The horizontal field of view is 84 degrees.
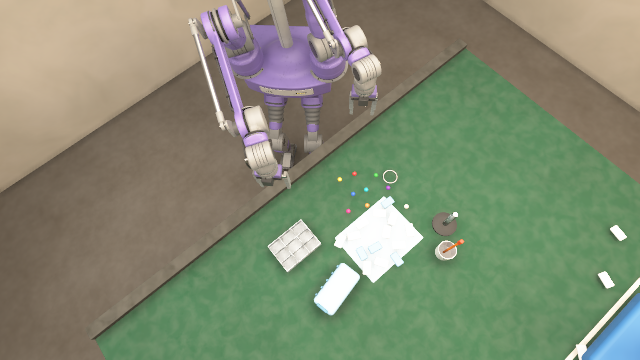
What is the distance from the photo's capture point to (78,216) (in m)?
2.20

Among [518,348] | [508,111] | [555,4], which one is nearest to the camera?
[518,348]

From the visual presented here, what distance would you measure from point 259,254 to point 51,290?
5.073ft

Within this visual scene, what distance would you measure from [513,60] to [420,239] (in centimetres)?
178.9

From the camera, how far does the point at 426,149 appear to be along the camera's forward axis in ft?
4.73

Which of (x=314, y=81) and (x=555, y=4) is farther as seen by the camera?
(x=555, y=4)

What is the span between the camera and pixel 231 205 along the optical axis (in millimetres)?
2165

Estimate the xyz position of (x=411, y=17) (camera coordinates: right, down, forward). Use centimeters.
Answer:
(67.2, -119.3, 260.0)

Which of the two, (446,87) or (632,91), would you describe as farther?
(632,91)

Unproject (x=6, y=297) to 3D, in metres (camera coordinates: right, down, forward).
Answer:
(-1.811, 0.679, 2.044)

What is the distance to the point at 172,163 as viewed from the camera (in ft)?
7.51

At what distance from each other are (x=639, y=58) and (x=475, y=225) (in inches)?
66.64

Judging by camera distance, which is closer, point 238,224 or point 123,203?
point 238,224

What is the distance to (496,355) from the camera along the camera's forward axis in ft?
3.83

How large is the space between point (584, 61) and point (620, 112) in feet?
1.29

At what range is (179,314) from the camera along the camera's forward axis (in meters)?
1.27

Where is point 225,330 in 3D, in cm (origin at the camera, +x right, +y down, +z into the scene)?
(-33.2, 52.8, 124.2)

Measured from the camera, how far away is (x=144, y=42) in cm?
217.7

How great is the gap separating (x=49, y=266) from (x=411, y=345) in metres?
2.11

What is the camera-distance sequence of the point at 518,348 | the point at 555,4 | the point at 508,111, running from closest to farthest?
1. the point at 518,348
2. the point at 508,111
3. the point at 555,4

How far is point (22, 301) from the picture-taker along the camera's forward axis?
2031 millimetres

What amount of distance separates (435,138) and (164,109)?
6.096 feet

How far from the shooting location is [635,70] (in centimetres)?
209.8
